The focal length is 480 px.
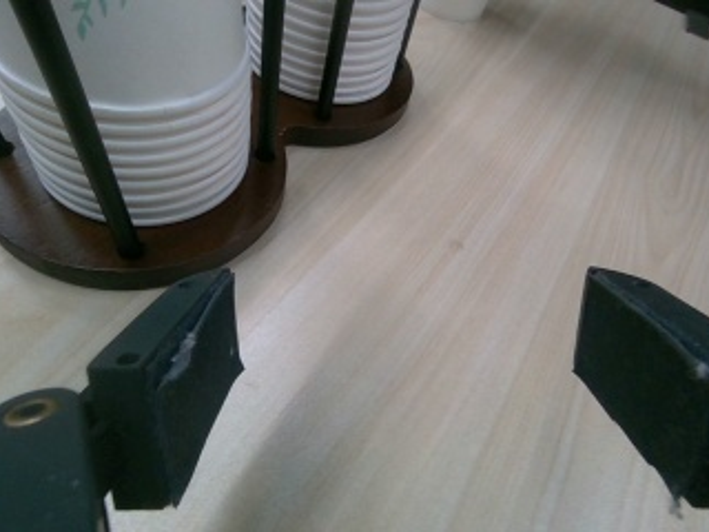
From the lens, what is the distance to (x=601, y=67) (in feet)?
1.081

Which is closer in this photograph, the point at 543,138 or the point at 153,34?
the point at 153,34

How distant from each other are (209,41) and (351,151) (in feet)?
0.326

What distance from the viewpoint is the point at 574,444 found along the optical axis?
6.20 inches

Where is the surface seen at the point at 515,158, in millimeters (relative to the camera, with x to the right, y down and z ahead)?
(82, -55, 245)

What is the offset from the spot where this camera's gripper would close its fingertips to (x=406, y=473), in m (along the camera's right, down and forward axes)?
(0.004, 0.053, 0.028)

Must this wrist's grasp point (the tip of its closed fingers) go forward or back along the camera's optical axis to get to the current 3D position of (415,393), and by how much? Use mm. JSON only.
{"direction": "forward", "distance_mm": 43}

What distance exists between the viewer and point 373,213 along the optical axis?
0.201 meters

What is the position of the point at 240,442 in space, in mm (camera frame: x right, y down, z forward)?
(-32, 50, 137)

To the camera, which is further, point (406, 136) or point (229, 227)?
point (406, 136)

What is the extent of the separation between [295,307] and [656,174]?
0.224m

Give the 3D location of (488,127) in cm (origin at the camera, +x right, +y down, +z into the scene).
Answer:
(7.2, -7.4, 25.6)

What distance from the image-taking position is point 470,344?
172 millimetres

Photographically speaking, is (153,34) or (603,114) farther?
(603,114)

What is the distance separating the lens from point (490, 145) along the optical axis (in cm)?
24.7

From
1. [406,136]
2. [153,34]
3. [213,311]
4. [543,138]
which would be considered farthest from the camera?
[543,138]

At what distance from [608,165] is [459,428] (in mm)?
184

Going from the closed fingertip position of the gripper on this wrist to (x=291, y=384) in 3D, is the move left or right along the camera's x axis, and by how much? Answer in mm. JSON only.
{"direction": "left", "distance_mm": 31}

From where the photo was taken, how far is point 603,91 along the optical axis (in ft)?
1.015

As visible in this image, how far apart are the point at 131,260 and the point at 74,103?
0.194 ft

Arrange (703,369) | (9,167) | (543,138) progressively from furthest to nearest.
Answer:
(543,138), (9,167), (703,369)

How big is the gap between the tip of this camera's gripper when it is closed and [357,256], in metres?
0.074

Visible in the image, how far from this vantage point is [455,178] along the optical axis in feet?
0.739

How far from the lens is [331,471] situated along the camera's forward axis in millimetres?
137

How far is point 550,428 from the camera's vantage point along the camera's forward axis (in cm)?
15.9

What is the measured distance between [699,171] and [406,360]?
232mm

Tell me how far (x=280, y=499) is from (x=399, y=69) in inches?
8.13
